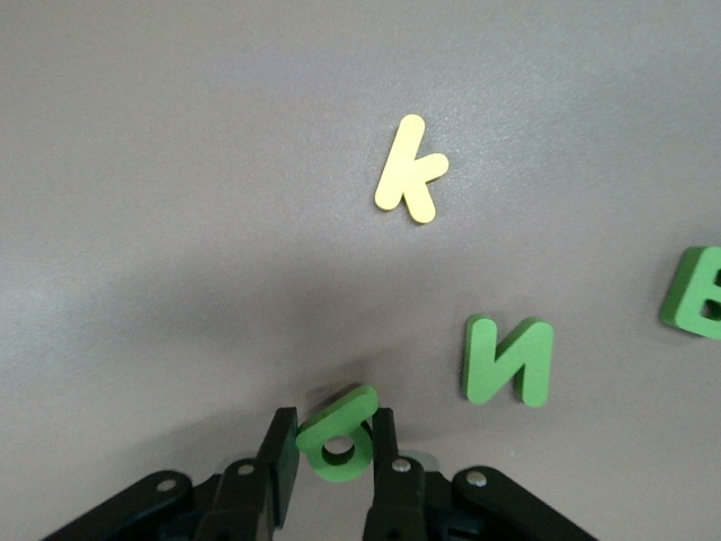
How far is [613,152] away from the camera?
0.156 m

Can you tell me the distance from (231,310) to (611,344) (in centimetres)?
14.3

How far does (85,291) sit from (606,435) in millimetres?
205

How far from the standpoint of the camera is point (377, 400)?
0.156 meters

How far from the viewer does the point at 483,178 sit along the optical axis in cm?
15.7

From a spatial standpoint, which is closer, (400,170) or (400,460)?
(400,460)

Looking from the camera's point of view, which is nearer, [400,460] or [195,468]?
[400,460]

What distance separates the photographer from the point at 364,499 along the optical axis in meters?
0.169

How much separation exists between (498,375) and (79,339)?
15.7 centimetres

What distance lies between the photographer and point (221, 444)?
167 millimetres

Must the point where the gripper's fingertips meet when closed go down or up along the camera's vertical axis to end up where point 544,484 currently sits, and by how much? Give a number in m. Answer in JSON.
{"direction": "down", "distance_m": 0.022}

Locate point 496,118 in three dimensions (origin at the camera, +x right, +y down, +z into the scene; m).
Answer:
(0.048, -0.055, 0.155)

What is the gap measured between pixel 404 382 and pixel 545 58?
128 millimetres

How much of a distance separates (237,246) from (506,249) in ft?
0.324

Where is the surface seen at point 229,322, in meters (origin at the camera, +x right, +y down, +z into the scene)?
(-0.050, 0.019, 0.163)

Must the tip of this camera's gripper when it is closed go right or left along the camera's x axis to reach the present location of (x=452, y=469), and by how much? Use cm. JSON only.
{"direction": "right", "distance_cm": 4.5}

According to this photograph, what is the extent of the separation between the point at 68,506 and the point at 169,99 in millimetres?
161

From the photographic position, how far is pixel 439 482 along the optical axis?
117 mm

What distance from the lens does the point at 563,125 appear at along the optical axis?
0.155 meters

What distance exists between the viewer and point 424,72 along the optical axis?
0.505 feet

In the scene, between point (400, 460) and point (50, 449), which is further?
point (50, 449)

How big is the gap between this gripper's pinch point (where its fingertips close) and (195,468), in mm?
57

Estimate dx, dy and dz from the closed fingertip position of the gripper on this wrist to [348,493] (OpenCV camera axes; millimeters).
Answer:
(5, 26, 5)

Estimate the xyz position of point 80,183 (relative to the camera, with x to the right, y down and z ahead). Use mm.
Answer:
(-103, -33, 158)

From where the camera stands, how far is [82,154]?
0.516 ft
